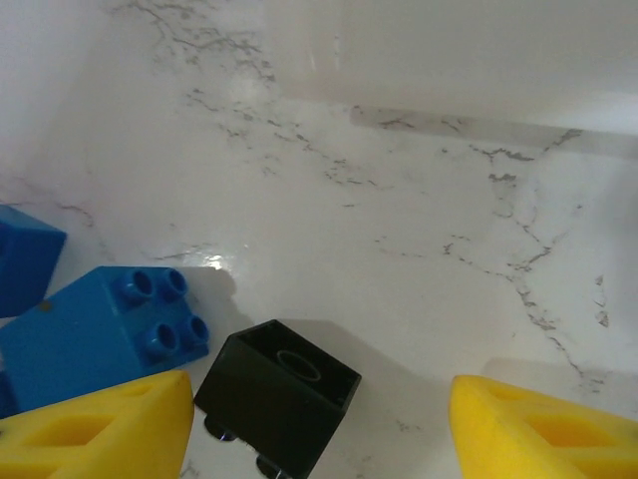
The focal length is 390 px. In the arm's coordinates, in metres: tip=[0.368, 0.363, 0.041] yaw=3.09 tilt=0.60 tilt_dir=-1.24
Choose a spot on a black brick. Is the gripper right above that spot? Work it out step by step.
Black brick: at (276, 391)
Spot straight below the gripper: (321, 394)
Offset right in the image ≈ -0.008 m
Offset up in the image ≈ 0.003 m
Image right, in the arm's axes = (cos(yaw), sin(yaw)) = (cos(3.09), sin(3.09)) = (-0.999, 0.052)
Image up, in the arm's axes = (-sin(yaw), cos(yaw)) = (-0.052, -0.999)
Move = offset right × image right + offset up × image up = -0.008 × (-0.999, 0.052) + 0.003 × (-0.052, -0.999) = (0.008, -0.003) m
Goal = tip + move = (0.368, 0.363) + (0.008, -0.003) = (0.376, 0.360) m
Distance to move = √(0.008² + (-0.003)²) = 0.009 m
Lined up (within 0.02 m)? 0.009 < 0.02, so yes
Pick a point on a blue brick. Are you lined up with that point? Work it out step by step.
Blue brick: at (95, 334)
Spot straight below the gripper: (321, 394)
Offset right in the image ≈ -0.056 m
Offset up in the image ≈ 0.013 m
Image right, in the arm's axes = (cos(yaw), sin(yaw)) = (cos(3.09), sin(3.09)) = (-0.999, 0.052)
Image up, in the arm's axes = (-sin(yaw), cos(yaw)) = (-0.052, -0.999)
Move = offset right × image right + offset up × image up = -0.056 × (-0.999, 0.052) + 0.013 × (-0.052, -0.999) = (0.055, -0.016) m
Goal = tip + move = (0.368, 0.363) + (0.055, -0.016) = (0.423, 0.347) m
Distance to move = √(0.055² + (-0.016)²) = 0.057 m
Lined up (within 0.02 m)? 0.057 ≥ 0.02, so no
